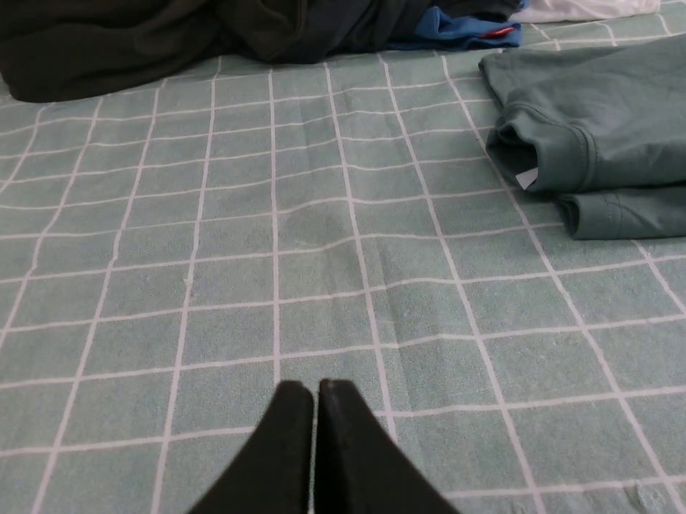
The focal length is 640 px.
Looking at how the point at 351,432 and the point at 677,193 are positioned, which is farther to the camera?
the point at 677,193

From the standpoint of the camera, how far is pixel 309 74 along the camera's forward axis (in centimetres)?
54.3

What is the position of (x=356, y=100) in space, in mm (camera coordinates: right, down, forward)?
(10, -121, 501)

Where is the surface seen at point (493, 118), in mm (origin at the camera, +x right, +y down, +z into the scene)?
(105, -98, 465)

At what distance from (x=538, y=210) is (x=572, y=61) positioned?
184mm

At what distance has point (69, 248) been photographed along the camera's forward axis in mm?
380

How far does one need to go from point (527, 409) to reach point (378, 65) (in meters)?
0.360

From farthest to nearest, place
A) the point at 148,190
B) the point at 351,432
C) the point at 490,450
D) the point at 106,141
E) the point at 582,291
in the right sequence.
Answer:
the point at 106,141 → the point at 148,190 → the point at 582,291 → the point at 490,450 → the point at 351,432

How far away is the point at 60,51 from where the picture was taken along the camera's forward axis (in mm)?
529

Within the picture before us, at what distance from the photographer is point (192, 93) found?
0.531 meters

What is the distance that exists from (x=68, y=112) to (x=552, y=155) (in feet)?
1.259

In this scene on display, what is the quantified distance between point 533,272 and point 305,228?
128 millimetres

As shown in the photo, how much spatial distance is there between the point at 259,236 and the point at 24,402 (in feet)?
0.500

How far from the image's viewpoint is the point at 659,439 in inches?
10.08

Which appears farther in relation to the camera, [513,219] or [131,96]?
[131,96]

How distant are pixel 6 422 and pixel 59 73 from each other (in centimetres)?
35.3

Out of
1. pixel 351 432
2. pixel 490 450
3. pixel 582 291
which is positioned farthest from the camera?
pixel 582 291

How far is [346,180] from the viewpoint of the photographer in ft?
1.356

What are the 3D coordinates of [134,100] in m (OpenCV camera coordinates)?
(-0.173, -0.131, 0.529)

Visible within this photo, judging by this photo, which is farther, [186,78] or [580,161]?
[186,78]

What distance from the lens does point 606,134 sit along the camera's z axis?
35.6cm

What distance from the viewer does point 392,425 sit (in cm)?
26.7

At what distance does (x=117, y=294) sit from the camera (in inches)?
13.59
